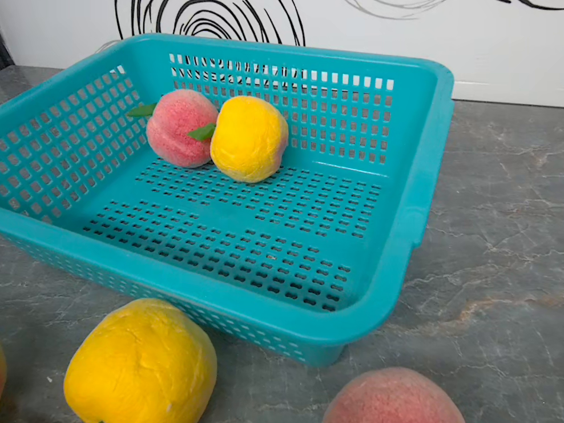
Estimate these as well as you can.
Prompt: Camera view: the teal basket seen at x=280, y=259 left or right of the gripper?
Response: Left, judging by the image.

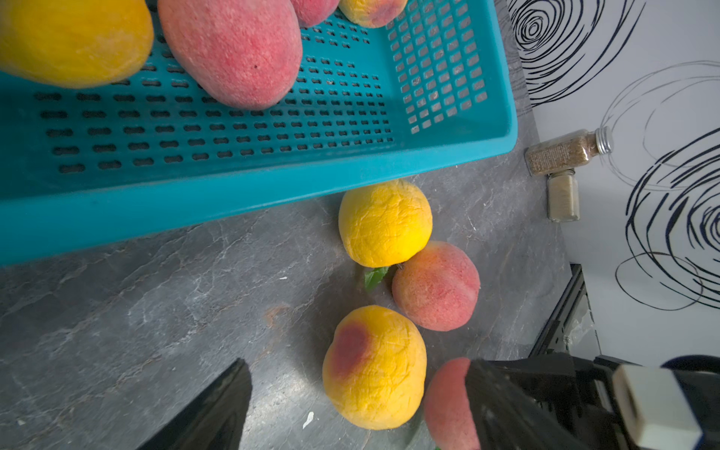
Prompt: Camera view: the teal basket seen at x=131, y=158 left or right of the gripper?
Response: Left, judging by the image.

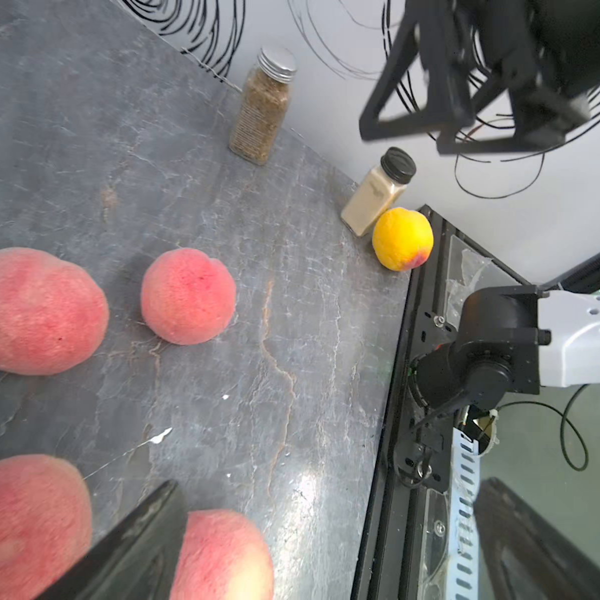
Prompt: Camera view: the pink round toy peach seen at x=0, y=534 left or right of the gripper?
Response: Left, judging by the image.

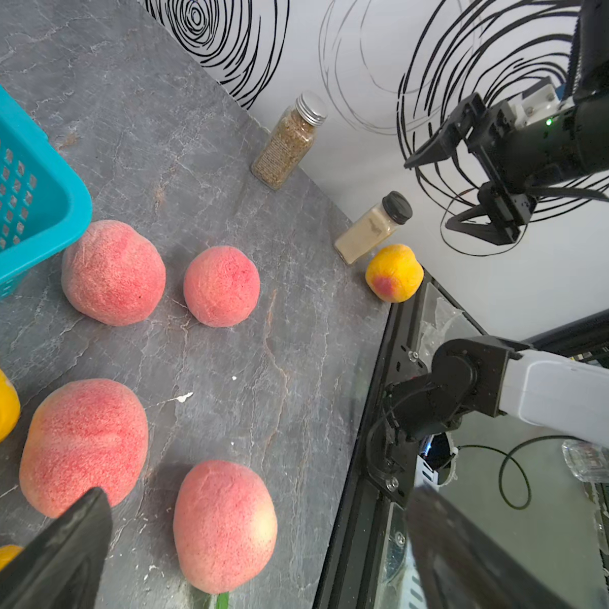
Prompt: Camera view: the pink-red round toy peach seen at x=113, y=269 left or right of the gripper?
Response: Left, judging by the image.

